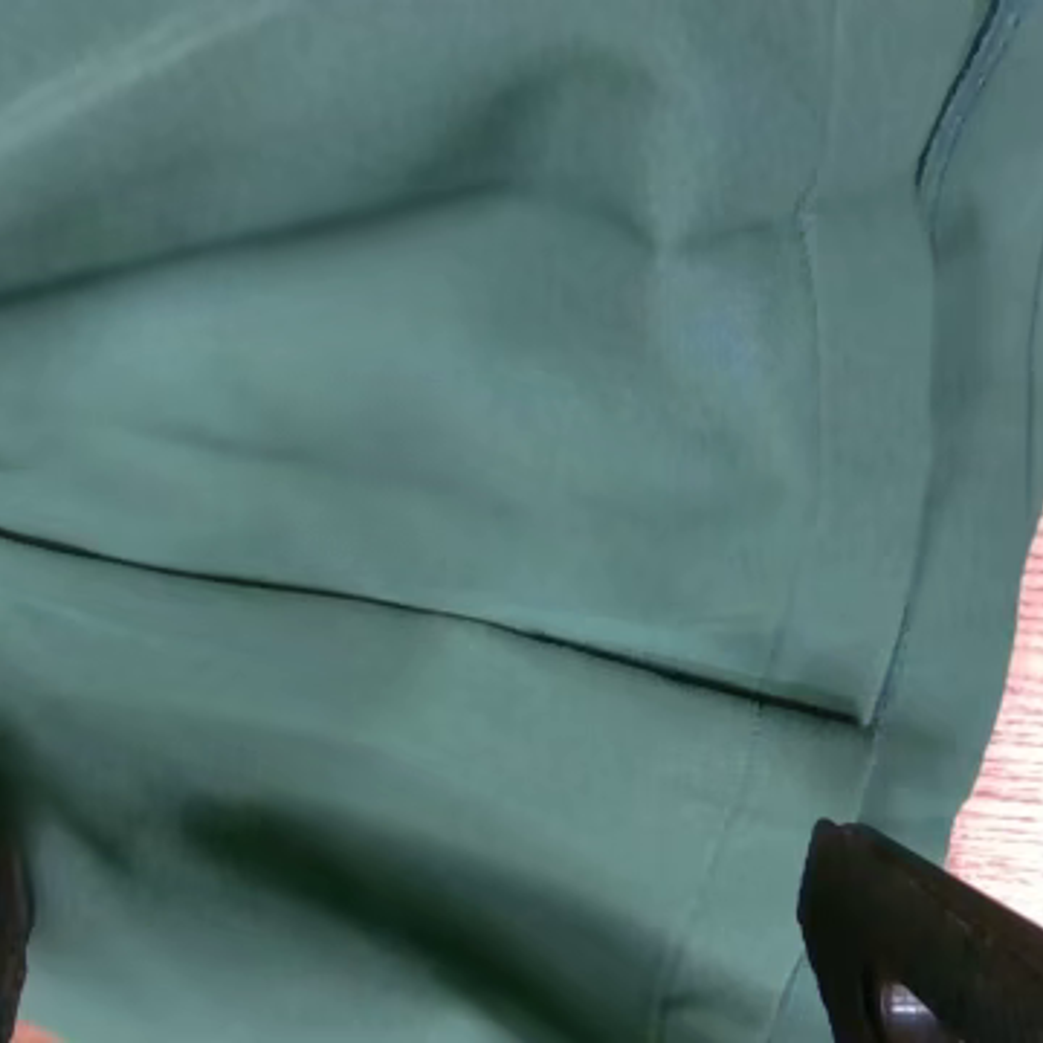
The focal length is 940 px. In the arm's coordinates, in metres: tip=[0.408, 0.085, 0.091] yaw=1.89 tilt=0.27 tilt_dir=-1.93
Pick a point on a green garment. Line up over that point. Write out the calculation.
Green garment: pixel (288, 433)
Going straight down, the gripper lands at: (543, 570)
Offset right in the picture ~ -0.053 m
Offset up in the picture ~ 0.026 m
Picture right, in the arm's axes = (cos(yaw), sin(yaw)) = (cos(1.89), sin(1.89)) = (-0.314, 0.949)
Picture up, in the arm's axes = (-sin(yaw), cos(yaw)) = (-0.949, -0.314)
Move = offset right * picture right + offset up * picture up = -0.053 * (-0.314, 0.949) + 0.026 * (-0.949, -0.314) = (-0.008, -0.058) m
Goal = tip + move = (0.408, 0.085) + (-0.008, -0.058) = (0.400, 0.027) m
Distance to move = sqrt((-0.008)**2 + (-0.058)**2) = 0.059 m
Already lined up (within 0.02 m)? 0.059 >= 0.02, so no
